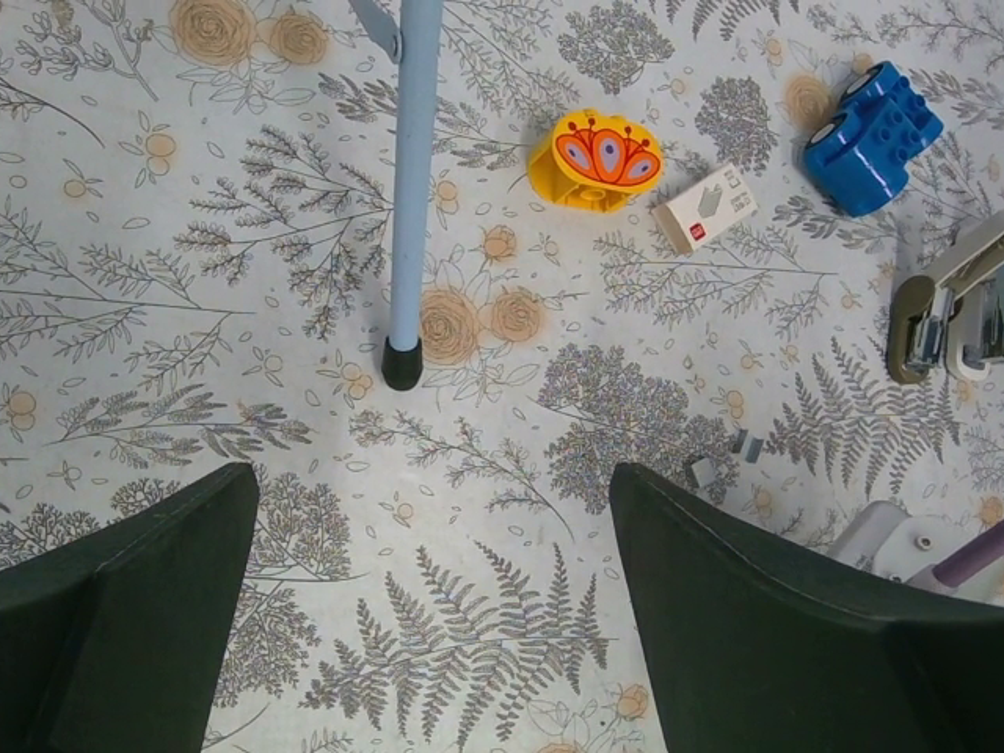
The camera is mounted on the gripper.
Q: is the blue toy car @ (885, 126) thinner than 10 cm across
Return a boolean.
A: True
